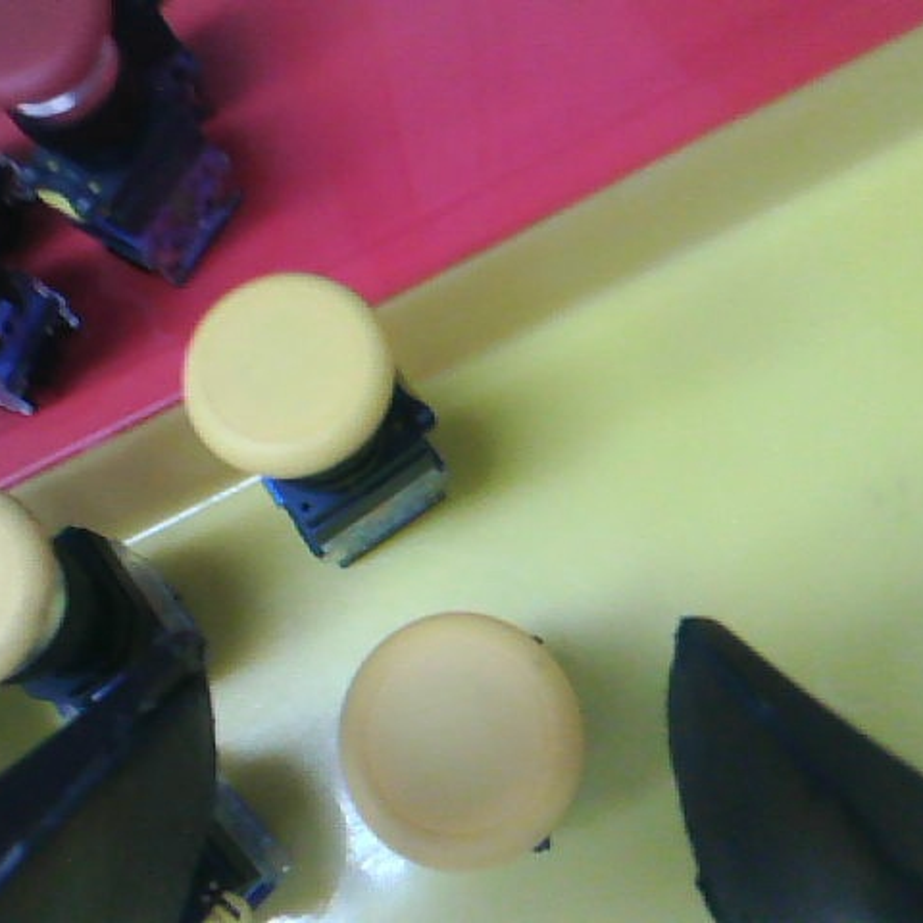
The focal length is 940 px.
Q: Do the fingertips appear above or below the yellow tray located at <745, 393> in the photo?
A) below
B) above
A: A) below
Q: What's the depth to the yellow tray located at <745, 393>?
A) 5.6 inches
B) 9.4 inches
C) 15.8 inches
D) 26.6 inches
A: B) 9.4 inches
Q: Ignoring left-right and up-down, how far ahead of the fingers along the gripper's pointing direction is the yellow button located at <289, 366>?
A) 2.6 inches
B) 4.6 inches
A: A) 2.6 inches
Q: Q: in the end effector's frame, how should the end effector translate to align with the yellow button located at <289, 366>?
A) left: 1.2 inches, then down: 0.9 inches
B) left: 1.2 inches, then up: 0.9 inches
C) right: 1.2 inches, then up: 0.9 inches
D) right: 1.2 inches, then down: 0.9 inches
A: B) left: 1.2 inches, then up: 0.9 inches
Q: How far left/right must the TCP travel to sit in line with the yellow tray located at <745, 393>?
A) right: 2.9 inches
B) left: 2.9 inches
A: A) right: 2.9 inches
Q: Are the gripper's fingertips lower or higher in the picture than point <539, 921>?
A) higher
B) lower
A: A) higher
